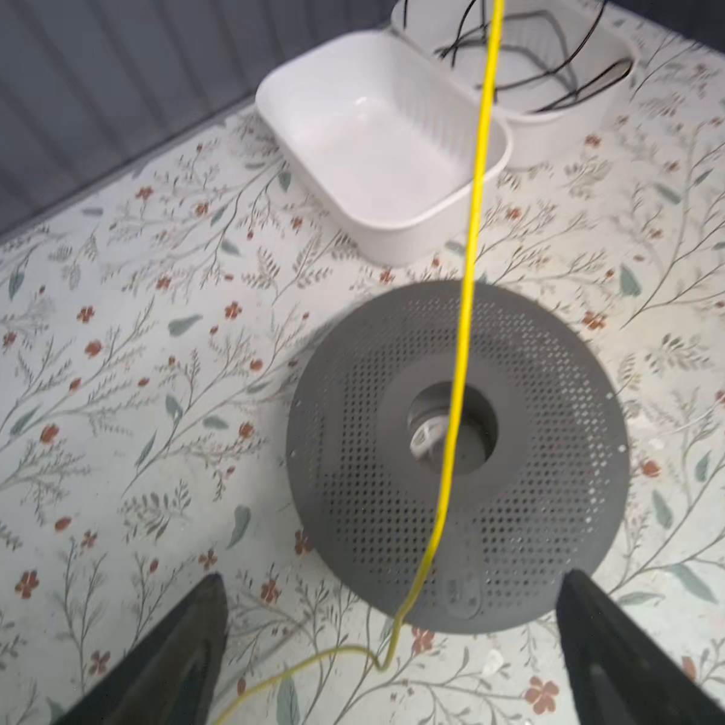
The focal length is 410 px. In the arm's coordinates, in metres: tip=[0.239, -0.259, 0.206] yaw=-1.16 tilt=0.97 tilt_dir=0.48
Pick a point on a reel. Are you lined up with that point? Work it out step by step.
Reel: at (533, 503)
Spot straight below the gripper: (410, 599)
Gap right in the image ~ 0.068 m
Gap up in the image ~ 0.043 m
Image right, in the arm's axes = (cos(yaw), sin(yaw)) = (cos(-1.16), sin(-1.16)) = (0.399, -0.917)
Image up, in the arm's axes = (-sin(yaw), cos(yaw)) = (0.917, 0.399)
Move = gap right * image right + gap up * image up = 0.068 * (0.399, -0.917) + 0.043 * (0.917, 0.399) = (0.067, -0.045) m
Goal = tip + move = (0.239, -0.259) + (0.067, -0.045) = (0.306, -0.304) m
Length of the move = sqrt(0.067**2 + (-0.045)**2) = 0.081 m
Lined up (within 0.02 m)? 0.081 >= 0.02, so no
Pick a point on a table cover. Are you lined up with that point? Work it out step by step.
Table cover: at (62, 376)
Spot straight below the gripper: (410, 599)
Gap right in the image ~ -0.302 m
Gap up in the image ~ 0.161 m
Image right, in the arm's axes = (cos(yaw), sin(yaw)) = (cos(-1.16), sin(-1.16)) = (0.399, -0.917)
Image up, in the arm's axes = (-sin(yaw), cos(yaw)) = (0.917, 0.399)
Move = gap right * image right + gap up * image up = -0.302 * (0.399, -0.917) + 0.161 * (0.917, 0.399) = (0.027, 0.341) m
Goal = tip + move = (0.239, -0.259) + (0.027, 0.341) = (0.266, 0.082) m
Length of the move = sqrt(0.027**2 + 0.341**2) = 0.342 m
Lined up (within 0.02 m)? 0.342 >= 0.02, so no
